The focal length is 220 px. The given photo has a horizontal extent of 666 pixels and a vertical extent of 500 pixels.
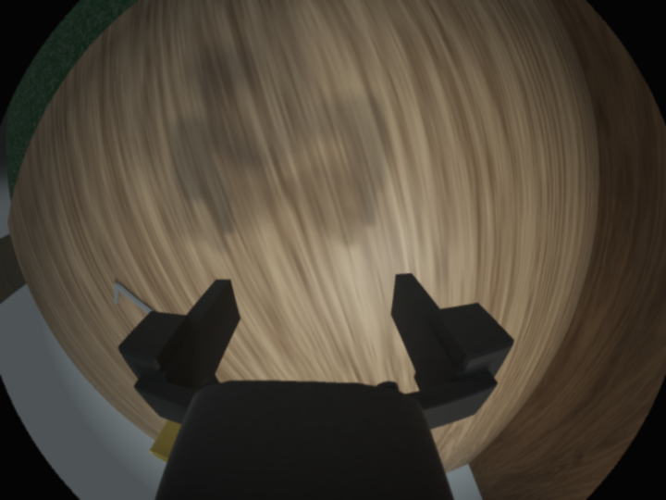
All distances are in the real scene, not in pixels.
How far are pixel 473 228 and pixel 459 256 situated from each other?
25 mm

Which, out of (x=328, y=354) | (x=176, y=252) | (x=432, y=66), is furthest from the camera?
(x=328, y=354)

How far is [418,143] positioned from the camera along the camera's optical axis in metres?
0.12

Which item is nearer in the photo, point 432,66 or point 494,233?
point 432,66

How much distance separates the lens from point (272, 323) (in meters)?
0.16

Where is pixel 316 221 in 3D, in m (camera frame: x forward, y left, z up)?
(0.137, 0.010, 0.018)

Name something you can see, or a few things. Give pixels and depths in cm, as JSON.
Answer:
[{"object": "hex key", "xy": [129, 295], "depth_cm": 14.4}]

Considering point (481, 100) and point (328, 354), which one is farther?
point (328, 354)

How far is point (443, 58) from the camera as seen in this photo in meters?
0.10

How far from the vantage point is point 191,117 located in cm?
10.5

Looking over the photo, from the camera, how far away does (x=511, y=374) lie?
24.5cm

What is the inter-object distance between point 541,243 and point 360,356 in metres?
0.22

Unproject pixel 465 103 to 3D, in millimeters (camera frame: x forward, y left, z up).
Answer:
(111, -93, 103)

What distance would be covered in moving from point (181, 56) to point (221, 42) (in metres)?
0.03

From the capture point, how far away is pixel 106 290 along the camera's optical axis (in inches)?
5.74

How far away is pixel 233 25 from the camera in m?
0.08

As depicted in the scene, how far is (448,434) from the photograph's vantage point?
1.037 feet

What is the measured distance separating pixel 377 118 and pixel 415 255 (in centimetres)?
9.5
